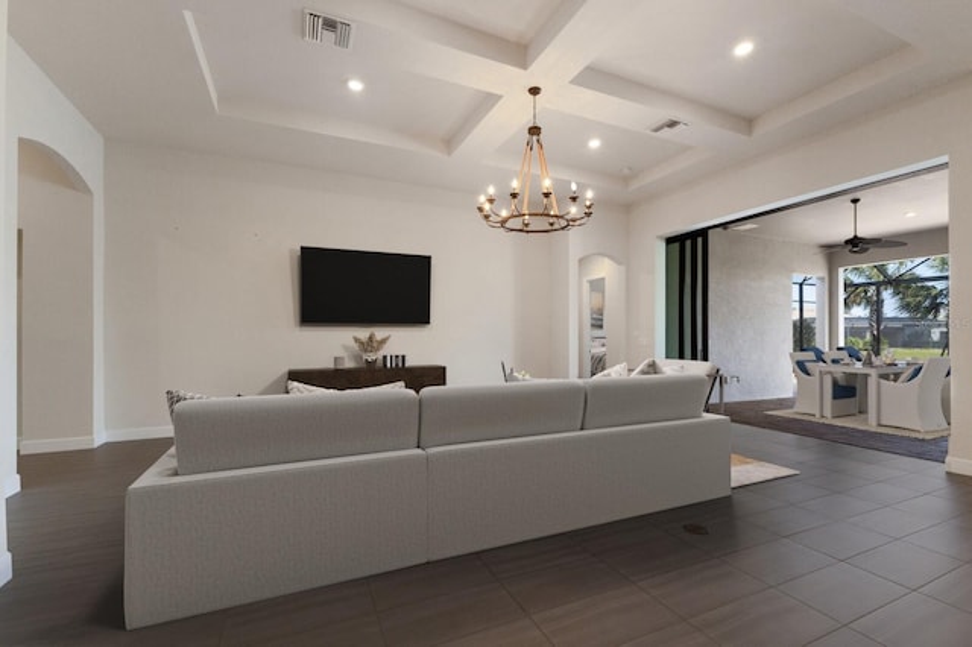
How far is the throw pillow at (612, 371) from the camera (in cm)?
366.5
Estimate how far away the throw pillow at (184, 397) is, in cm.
213.5
